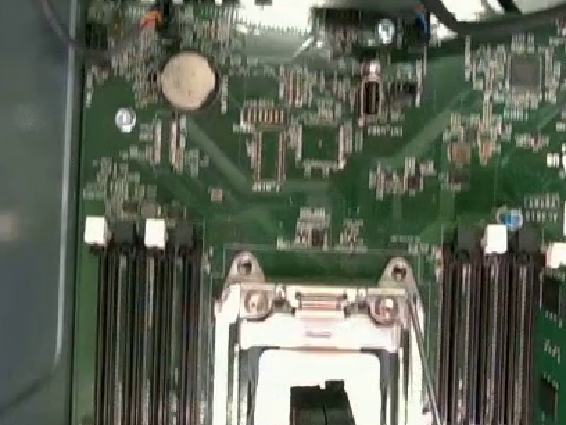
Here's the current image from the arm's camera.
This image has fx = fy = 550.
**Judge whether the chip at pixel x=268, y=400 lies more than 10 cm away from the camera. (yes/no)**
yes

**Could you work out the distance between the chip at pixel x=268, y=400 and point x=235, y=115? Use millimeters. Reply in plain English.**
The direct distance between the chip at pixel x=268, y=400 and point x=235, y=115 works out to 102 mm.

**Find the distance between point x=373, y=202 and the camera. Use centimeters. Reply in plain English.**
From where the picture was taken, point x=373, y=202 is about 20.1 cm away.

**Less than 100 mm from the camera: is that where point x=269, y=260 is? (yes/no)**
no

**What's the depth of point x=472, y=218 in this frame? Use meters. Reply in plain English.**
Point x=472, y=218 has a depth from the camera of 0.200 m.

